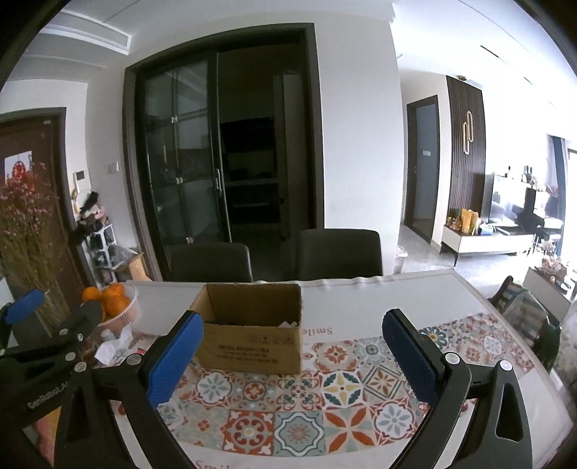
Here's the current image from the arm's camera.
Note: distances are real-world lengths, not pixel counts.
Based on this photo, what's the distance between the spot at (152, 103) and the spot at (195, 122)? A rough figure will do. 0.5 m
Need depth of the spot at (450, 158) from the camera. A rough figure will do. The depth is 2.0 m.
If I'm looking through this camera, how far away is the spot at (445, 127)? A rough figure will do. 2.0 m or so.
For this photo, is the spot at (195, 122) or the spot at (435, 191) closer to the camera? Pretty sure it's the spot at (195, 122).
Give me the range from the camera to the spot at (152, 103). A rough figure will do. That's 1.3 m.
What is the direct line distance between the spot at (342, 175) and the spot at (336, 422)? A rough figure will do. I'd say 1.4 m.
